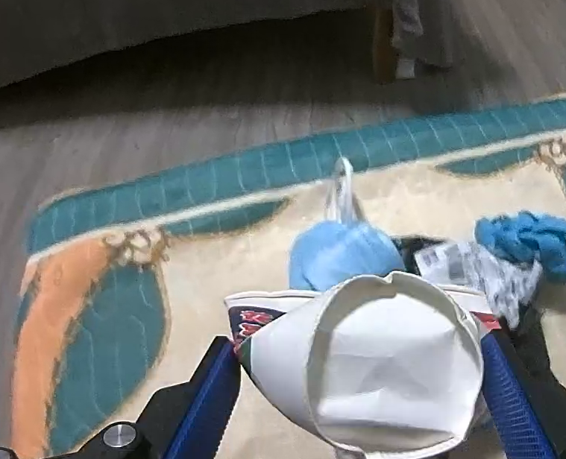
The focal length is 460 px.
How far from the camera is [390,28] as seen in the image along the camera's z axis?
0.693 m

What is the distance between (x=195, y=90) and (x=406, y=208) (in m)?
0.608

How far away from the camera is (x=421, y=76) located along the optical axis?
77.5 cm

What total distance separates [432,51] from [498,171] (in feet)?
1.682

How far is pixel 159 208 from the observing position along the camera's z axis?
0.321 metres

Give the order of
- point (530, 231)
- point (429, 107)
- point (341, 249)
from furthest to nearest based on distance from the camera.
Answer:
point (429, 107) > point (530, 231) > point (341, 249)

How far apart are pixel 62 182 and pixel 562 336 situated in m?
0.732

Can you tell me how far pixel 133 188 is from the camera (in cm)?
33.3

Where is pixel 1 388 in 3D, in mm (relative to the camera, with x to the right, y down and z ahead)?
(-386, 206, 504)

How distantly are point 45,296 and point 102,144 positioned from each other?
0.520 m

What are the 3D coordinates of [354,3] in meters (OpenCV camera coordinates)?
(0.101, -0.355, 0.651)

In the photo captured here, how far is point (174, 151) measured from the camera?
2.346 ft

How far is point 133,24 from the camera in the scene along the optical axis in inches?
27.85

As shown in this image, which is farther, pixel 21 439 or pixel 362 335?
pixel 21 439

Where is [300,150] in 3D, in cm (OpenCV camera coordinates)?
(1.2, -5.8, 33.8)

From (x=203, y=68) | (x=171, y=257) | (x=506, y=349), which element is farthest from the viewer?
(x=203, y=68)

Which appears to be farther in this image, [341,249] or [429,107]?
[429,107]

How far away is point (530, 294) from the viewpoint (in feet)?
0.663

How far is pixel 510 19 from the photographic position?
0.905 metres

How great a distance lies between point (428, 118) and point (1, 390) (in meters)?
0.602

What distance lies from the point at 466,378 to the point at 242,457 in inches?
6.35

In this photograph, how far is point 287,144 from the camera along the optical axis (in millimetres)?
345
